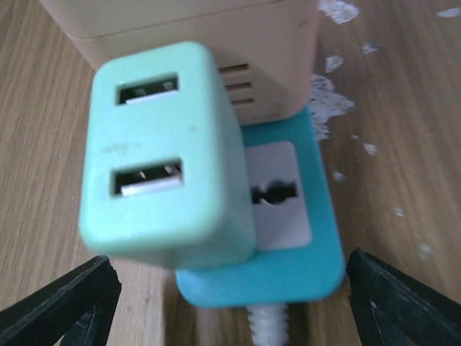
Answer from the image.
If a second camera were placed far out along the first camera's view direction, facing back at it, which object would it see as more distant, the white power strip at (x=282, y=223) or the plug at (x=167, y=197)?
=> the plug
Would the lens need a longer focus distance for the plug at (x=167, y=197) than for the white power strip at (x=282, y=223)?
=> no
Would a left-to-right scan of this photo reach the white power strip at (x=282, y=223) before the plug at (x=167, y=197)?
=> no
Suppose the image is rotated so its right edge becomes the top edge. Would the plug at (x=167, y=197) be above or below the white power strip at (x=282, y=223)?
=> below
